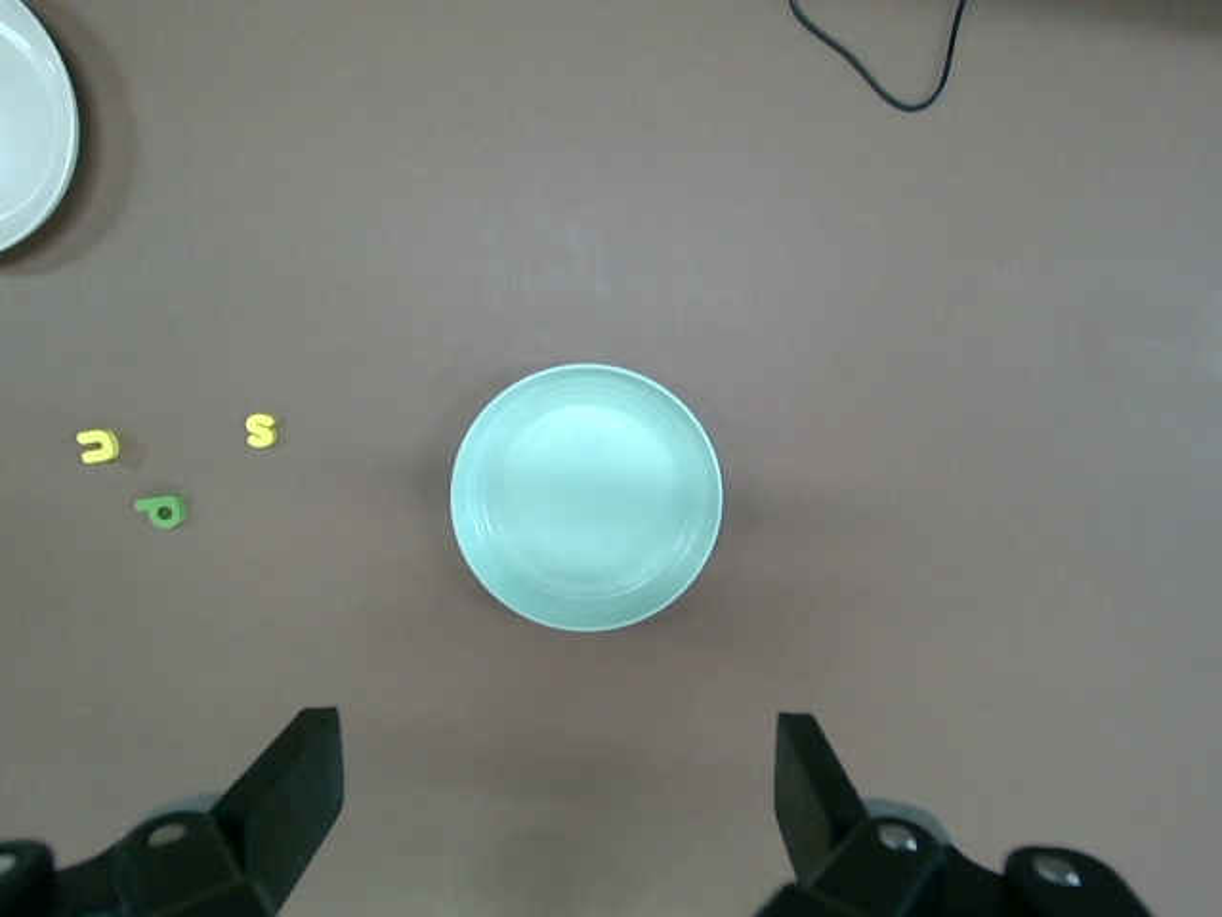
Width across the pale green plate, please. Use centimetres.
20.0 cm

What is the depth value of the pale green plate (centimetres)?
56.1 cm

